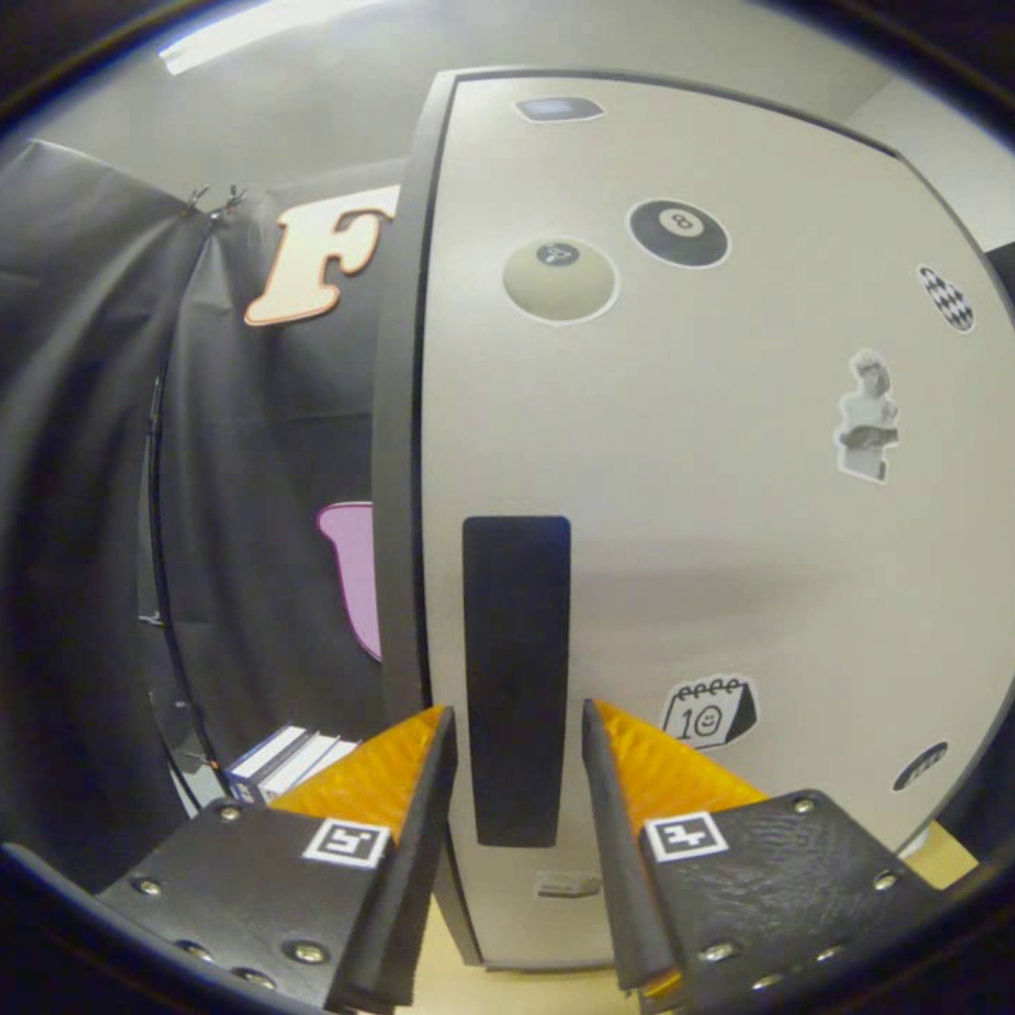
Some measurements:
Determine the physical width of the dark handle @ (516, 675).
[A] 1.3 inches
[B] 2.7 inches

A

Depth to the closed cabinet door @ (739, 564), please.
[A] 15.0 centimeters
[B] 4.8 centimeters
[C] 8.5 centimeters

A

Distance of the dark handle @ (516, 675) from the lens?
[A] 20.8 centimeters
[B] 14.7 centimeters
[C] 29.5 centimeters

B

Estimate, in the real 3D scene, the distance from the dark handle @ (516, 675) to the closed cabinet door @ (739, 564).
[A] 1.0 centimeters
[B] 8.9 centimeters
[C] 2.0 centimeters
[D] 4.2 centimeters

B

